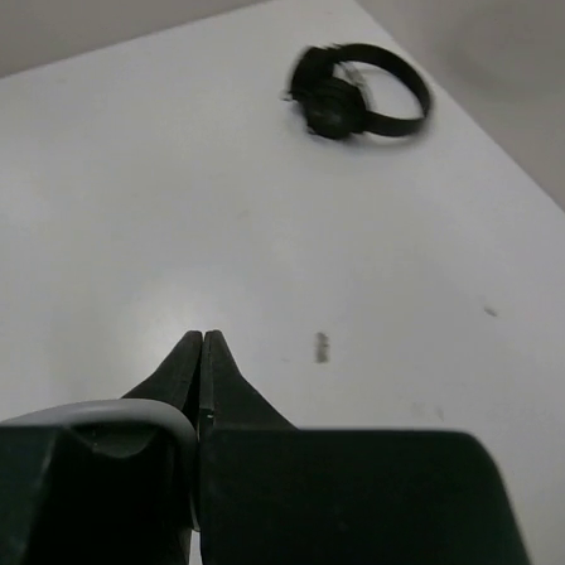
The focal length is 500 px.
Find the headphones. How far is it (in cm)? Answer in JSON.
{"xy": [333, 104], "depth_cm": 55.8}
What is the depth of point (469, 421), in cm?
42.0
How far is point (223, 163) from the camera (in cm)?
58.9
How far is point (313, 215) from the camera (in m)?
0.542
